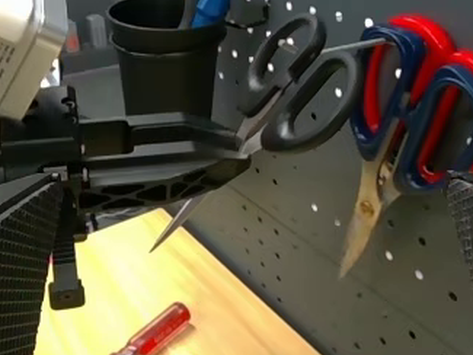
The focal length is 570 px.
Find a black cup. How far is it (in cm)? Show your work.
Location: (166, 61)
Edges: (117, 53), (215, 57)
Size in the image = sqrt((215 - 117)^2 + (57 - 53)^2) = 98 px
Actual size: about 6.5 cm
Distance from the camera = focal length * actual size / size in the image = 570 * 6.5 / 98 = 37.8 cm
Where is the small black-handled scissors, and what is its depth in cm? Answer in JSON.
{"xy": [274, 101], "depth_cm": 23.7}
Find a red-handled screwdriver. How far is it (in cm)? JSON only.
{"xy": [173, 320], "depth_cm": 49.1}
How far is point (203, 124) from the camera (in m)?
0.25
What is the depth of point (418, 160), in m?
0.27
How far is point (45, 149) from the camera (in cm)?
20.7
